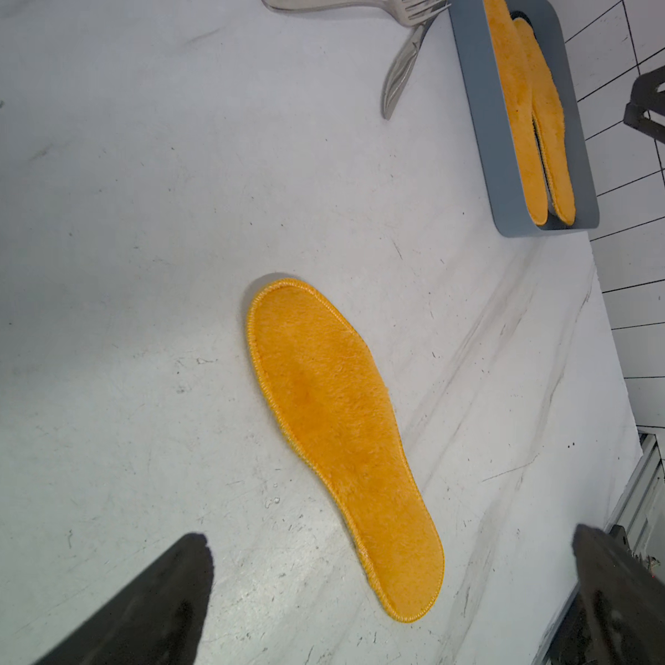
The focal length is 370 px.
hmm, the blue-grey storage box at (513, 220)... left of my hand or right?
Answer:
right
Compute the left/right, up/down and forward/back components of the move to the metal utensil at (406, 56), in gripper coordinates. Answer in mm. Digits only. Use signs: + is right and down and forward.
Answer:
[22, -144, 338]
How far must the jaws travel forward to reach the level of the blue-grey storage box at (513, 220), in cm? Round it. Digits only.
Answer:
33
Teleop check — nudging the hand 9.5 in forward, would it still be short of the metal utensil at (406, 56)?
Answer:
Yes
